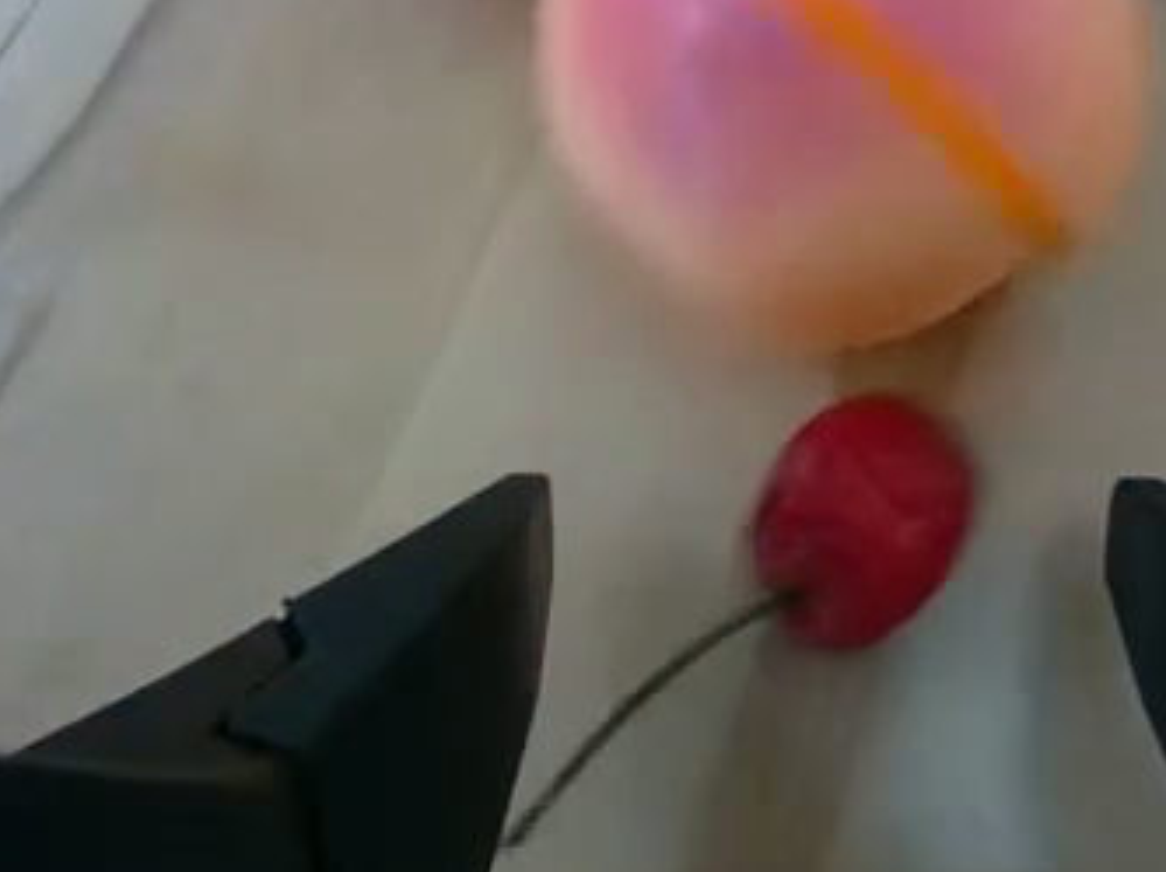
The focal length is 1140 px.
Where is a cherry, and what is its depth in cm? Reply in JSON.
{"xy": [866, 516], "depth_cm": 10.4}
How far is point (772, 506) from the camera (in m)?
0.106
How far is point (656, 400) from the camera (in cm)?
12.3
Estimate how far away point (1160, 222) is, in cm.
12.9
